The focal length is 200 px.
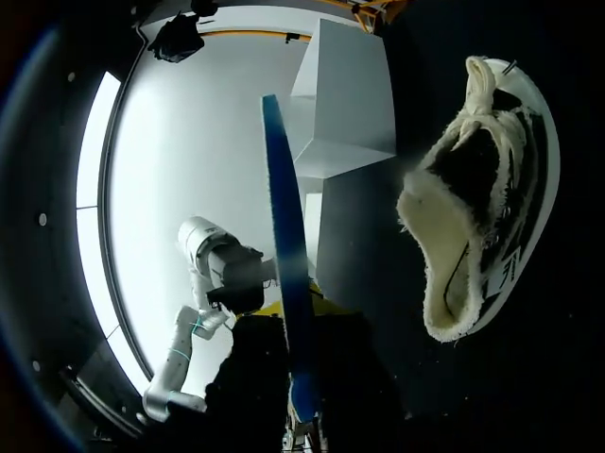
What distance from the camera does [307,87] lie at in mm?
503

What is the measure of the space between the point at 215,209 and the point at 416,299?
145.8cm

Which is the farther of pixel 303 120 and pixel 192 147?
pixel 192 147

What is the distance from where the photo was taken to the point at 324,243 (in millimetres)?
634

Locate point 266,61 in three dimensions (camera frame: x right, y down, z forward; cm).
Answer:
(-31.0, -130.2, 117.6)

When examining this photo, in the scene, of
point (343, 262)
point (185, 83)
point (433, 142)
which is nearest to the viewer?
point (433, 142)

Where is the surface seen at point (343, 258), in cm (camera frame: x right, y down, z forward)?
(9.5, 8.2, 48.3)

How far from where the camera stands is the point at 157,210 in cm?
129.5

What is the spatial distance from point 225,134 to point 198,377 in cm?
236.5

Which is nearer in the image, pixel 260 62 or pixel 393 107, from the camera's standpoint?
pixel 393 107

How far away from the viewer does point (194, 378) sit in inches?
56.20

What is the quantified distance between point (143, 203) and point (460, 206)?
1.857m

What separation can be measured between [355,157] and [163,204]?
5.114 feet

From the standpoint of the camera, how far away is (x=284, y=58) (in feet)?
3.893

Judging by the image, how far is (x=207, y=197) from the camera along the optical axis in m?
1.375

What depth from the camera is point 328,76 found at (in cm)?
24.9

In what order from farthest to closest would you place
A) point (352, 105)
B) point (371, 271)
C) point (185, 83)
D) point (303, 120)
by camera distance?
1. point (185, 83)
2. point (303, 120)
3. point (371, 271)
4. point (352, 105)

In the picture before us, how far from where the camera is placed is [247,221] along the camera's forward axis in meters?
1.460

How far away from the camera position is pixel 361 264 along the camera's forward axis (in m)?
0.392

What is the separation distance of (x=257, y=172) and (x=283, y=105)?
0.562 meters

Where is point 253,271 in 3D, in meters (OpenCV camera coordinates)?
(-0.072, 0.066, 0.271)

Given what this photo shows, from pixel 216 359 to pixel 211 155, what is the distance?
5.864 ft

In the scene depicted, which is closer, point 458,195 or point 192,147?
point 458,195
